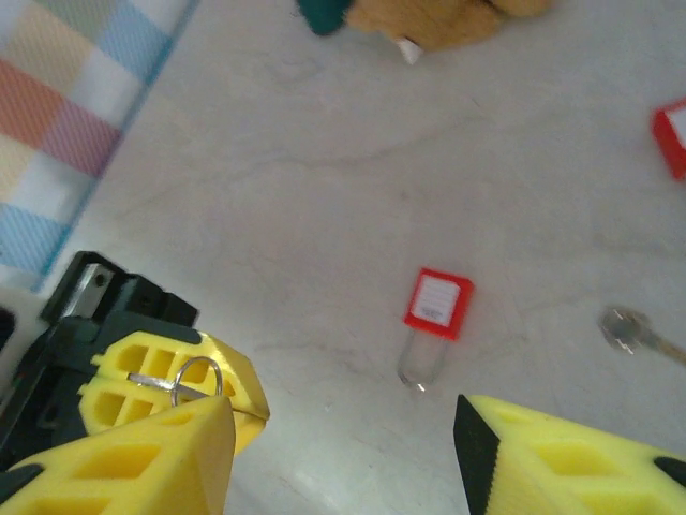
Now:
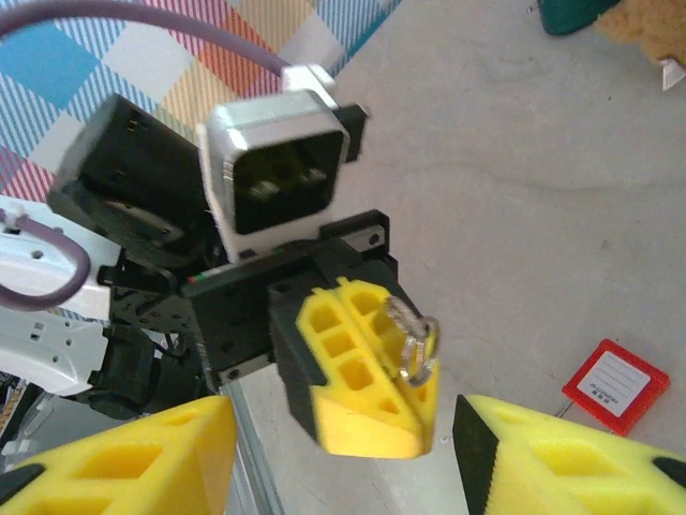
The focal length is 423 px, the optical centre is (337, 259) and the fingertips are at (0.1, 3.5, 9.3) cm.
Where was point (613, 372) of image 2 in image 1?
[434, 292]
